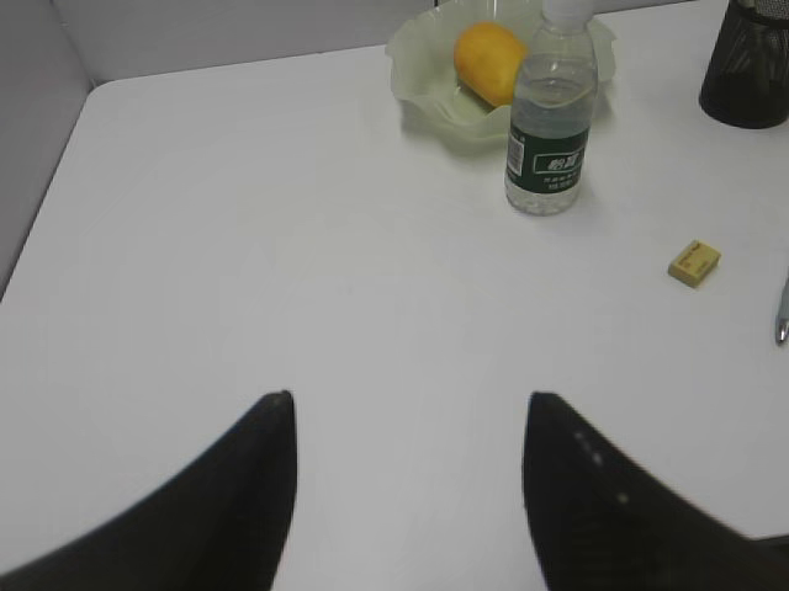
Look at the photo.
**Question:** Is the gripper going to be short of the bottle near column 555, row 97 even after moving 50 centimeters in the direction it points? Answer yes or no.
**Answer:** No

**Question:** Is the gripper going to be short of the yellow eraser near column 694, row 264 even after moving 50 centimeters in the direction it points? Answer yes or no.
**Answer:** No

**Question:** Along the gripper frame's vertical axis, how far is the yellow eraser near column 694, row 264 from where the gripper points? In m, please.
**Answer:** 0.071 meters down

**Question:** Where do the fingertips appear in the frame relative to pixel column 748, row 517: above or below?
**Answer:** Above

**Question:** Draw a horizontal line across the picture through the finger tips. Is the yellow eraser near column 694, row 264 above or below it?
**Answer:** Above

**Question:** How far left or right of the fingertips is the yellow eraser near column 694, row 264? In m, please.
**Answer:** 0.206 meters right

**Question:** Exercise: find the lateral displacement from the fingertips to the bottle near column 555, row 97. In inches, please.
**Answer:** 4.1 inches right

